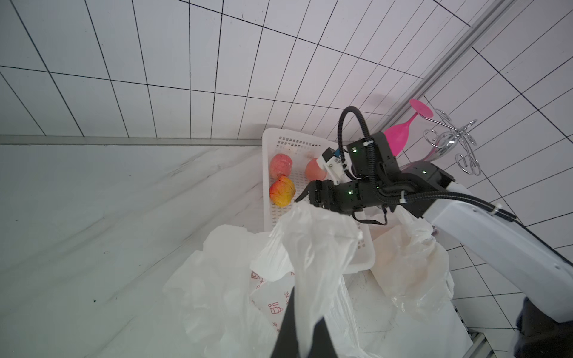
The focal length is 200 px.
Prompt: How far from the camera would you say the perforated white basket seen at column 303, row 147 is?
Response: 23.5 inches

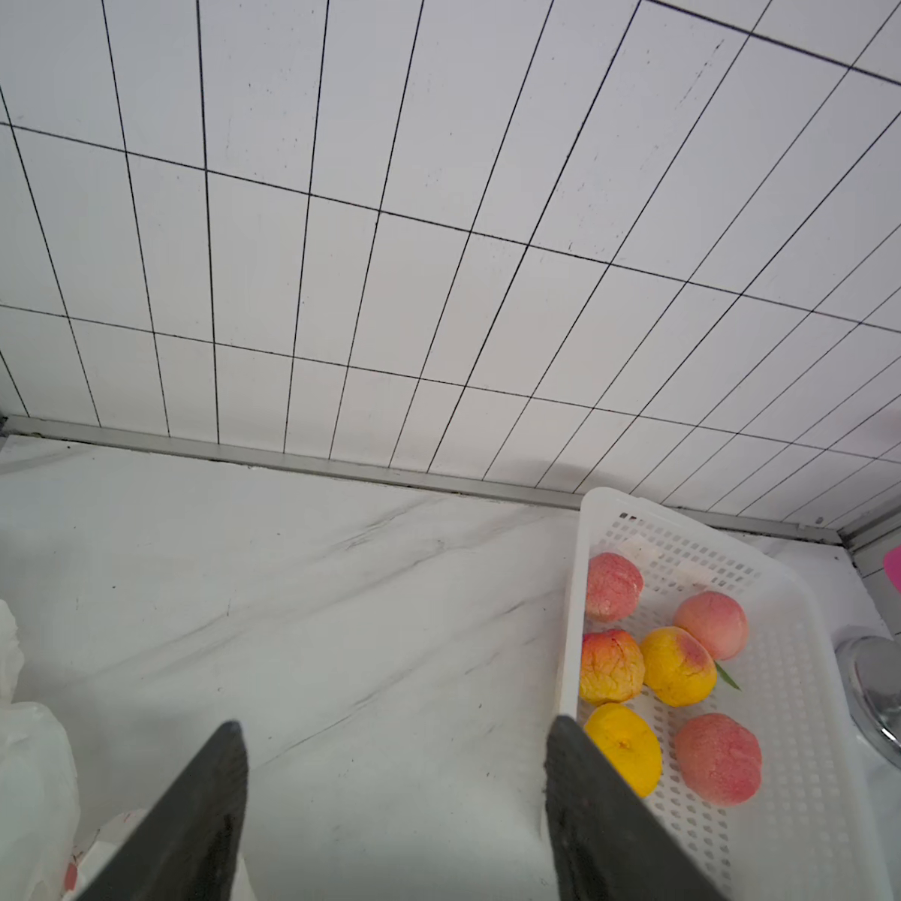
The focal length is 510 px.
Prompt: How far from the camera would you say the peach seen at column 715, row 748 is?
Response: 18.1 inches

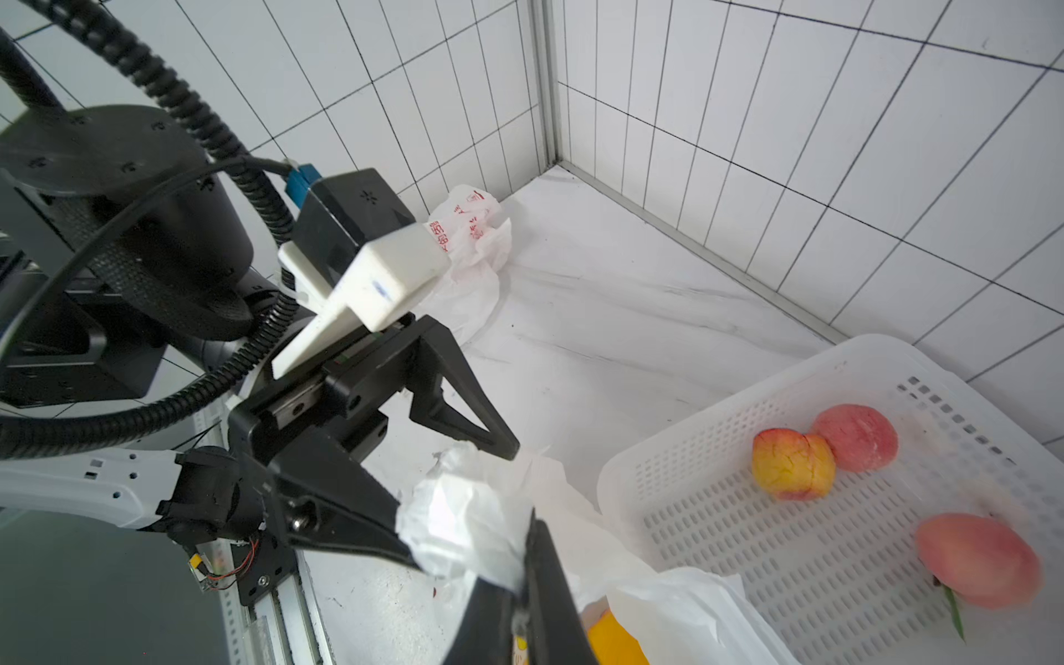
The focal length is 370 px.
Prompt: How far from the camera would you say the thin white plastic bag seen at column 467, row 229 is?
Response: 23.3 inches

